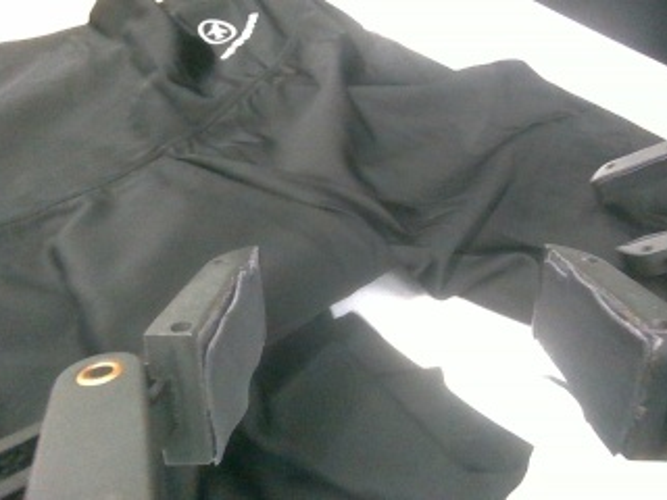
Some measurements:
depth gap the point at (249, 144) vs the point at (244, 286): 16 centimetres
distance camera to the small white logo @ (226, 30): 32 centimetres
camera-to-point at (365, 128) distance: 27 centimetres
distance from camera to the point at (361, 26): 35 centimetres
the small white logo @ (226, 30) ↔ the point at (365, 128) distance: 13 centimetres
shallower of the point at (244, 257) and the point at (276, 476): the point at (244, 257)
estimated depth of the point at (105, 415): 6 centimetres
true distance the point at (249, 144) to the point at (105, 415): 21 centimetres
